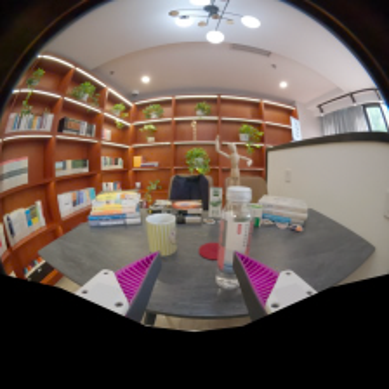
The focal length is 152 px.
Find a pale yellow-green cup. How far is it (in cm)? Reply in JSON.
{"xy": [162, 231], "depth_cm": 35.2}
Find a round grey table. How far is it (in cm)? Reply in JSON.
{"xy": [104, 252], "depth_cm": 34.8}
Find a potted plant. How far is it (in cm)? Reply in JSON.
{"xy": [197, 163], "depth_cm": 248.2}
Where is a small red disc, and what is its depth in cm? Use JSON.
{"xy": [212, 250], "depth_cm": 39.4}
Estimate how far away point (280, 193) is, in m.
1.197
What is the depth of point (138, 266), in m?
0.111
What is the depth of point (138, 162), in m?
2.609
